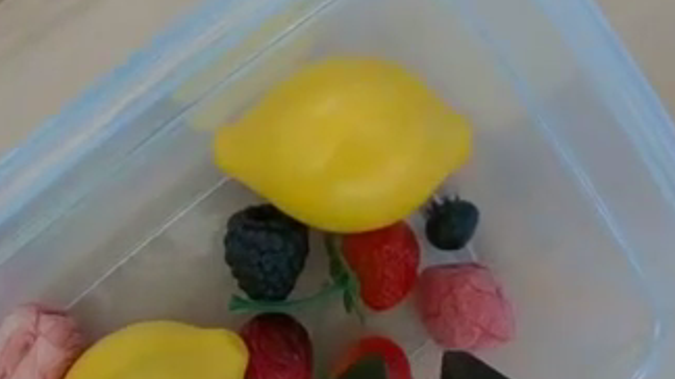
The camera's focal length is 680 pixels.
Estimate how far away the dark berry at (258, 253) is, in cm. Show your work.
Physical size: about 2.1 cm
Edges: (226, 253), (307, 253)
Apparent size = 307 - 226 = 81 px
Depth = focal length * physical size / apparent size = 680 * 2.1 / 81 = 17.6 cm
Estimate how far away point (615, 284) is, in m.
0.218
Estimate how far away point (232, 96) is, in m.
0.190
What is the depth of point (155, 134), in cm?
18.7
